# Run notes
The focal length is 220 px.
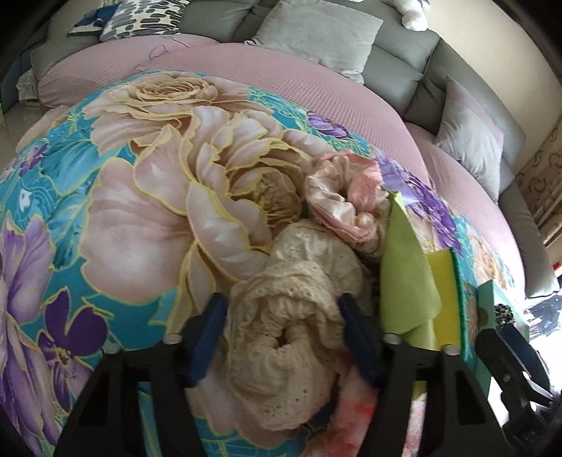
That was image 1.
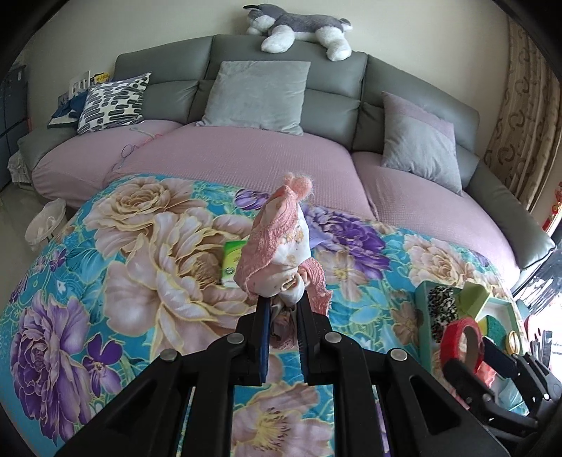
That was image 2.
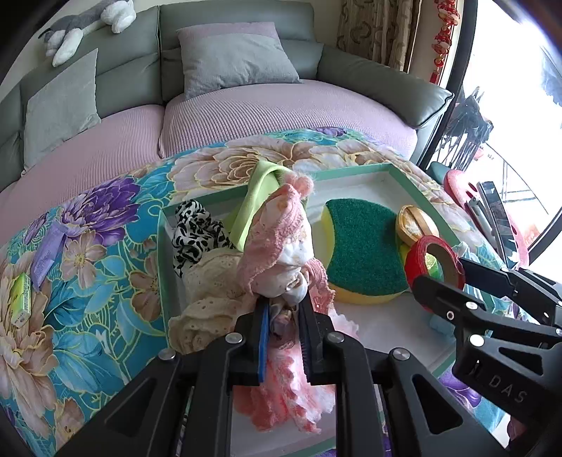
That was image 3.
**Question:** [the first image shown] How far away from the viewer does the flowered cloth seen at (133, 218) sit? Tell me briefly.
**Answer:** Approximately 117 mm.

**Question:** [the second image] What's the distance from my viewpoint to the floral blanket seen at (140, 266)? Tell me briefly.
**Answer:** 244 mm from the camera.

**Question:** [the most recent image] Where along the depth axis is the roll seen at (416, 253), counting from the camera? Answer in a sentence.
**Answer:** It's roughly 126 mm from the lens.

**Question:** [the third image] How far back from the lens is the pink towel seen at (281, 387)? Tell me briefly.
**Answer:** Roughly 84 mm.

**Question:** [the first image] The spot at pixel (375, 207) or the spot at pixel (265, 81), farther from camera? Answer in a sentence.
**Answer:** The spot at pixel (265, 81) is the more distant one.

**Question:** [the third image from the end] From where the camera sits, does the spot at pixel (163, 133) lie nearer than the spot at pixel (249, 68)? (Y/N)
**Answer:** Y

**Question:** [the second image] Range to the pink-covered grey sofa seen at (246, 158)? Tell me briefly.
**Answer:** 515 mm, roughly.

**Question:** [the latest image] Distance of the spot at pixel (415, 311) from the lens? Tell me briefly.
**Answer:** 167 mm, roughly.

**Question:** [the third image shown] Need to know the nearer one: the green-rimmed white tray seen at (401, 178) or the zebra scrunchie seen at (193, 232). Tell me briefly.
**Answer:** Looks like the zebra scrunchie.

